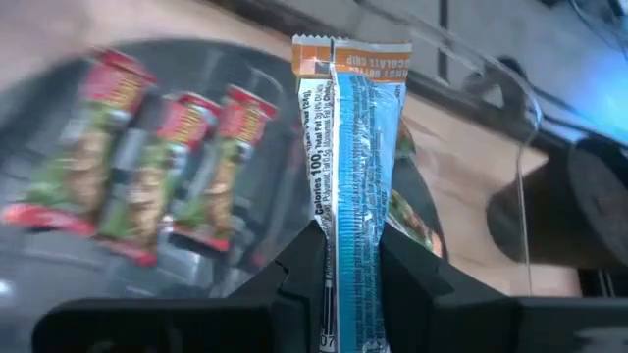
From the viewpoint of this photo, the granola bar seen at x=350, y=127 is 96 mm away.
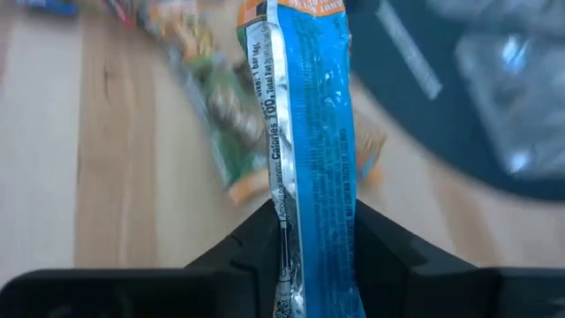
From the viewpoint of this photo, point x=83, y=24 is 180 mm away.
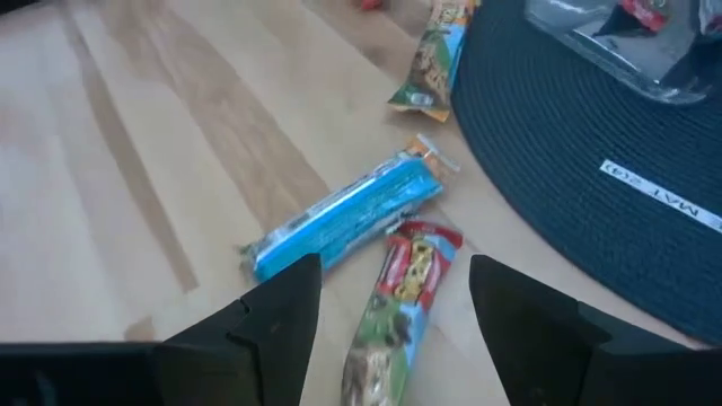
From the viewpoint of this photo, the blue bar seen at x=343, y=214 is 195 mm away.
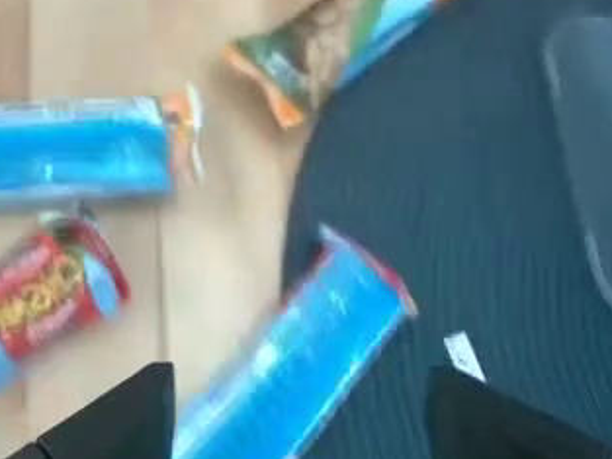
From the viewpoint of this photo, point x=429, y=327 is 227 mm away.
